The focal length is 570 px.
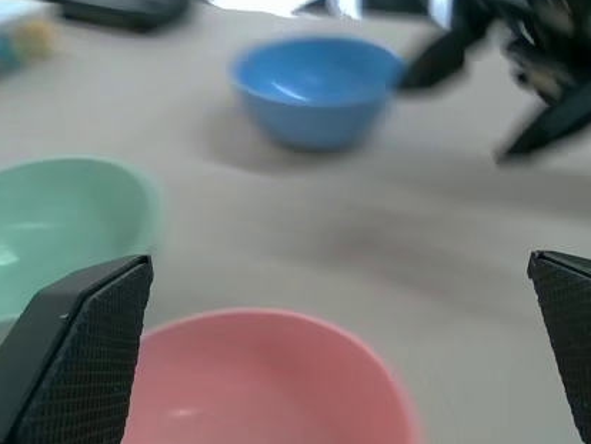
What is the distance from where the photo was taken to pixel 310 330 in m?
0.250

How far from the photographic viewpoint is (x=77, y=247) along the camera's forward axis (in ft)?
1.163

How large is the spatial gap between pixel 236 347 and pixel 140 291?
17.4cm

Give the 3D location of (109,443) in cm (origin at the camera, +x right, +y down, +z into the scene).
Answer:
(-2.7, 3.2, 8.0)

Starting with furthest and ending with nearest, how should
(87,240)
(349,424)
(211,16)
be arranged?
(211,16) > (87,240) > (349,424)

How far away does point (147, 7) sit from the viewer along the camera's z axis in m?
0.688

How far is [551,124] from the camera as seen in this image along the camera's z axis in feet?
0.847

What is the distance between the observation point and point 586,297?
8.4 cm

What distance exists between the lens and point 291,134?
0.436 m

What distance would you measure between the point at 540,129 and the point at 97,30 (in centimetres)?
62.3

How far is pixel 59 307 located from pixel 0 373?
12 mm

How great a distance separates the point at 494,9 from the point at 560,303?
0.808 feet

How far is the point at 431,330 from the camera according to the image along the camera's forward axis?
289mm

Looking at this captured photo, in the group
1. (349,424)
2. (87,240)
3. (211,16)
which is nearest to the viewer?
(349,424)

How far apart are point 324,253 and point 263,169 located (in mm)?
108

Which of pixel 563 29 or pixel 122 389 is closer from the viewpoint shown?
pixel 122 389

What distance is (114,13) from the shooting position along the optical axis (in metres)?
0.699

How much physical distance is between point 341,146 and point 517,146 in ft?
0.616

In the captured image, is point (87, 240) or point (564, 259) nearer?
point (564, 259)

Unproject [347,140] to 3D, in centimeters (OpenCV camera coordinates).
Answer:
(4.0, -6.2, 43.5)

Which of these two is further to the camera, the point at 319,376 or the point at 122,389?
the point at 319,376

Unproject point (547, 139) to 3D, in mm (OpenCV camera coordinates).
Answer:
(116, -38, 259)

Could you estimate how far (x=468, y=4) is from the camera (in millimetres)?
305
